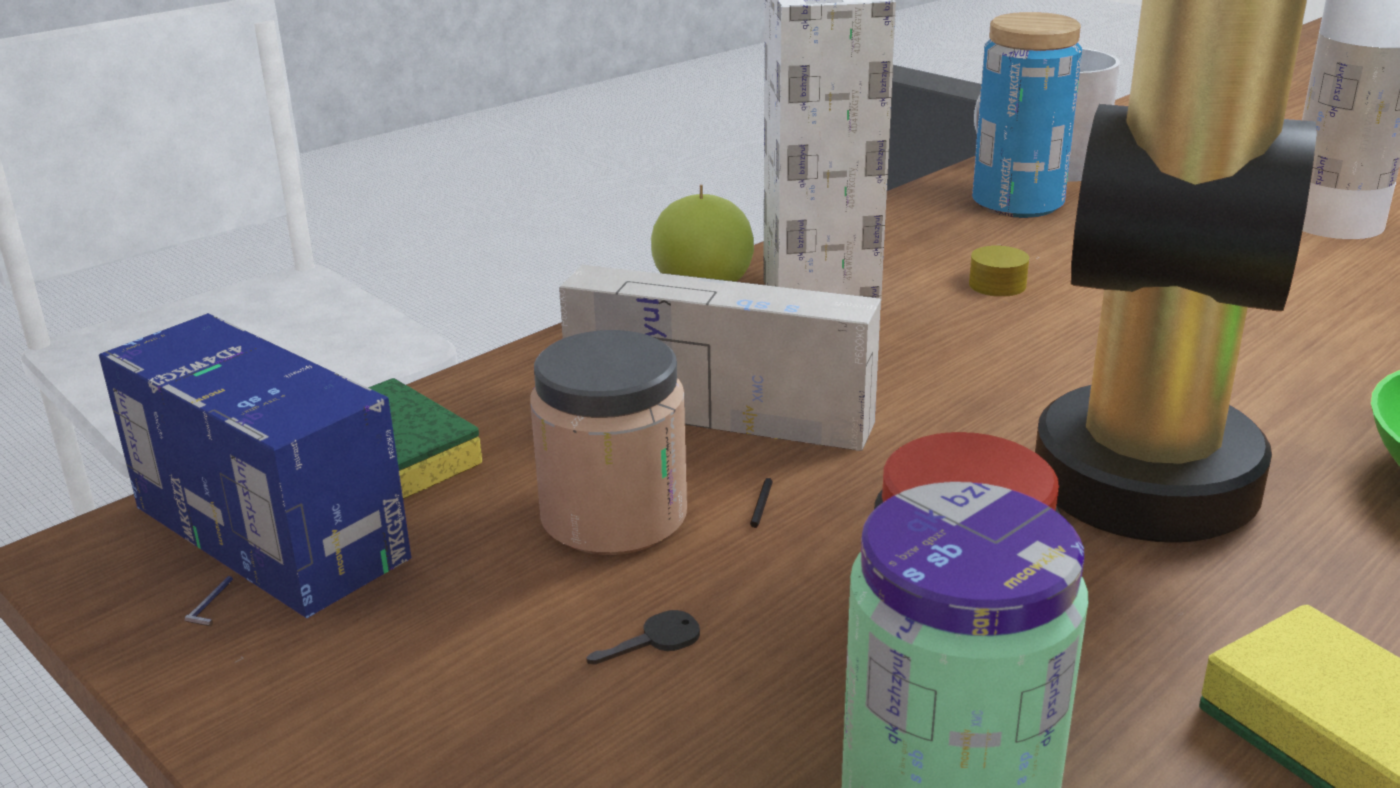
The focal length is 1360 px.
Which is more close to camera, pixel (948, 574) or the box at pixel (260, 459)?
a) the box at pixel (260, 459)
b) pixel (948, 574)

b

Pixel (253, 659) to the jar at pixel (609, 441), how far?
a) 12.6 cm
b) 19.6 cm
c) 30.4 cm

b

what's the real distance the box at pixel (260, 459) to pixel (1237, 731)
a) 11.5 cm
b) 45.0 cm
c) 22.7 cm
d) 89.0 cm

b

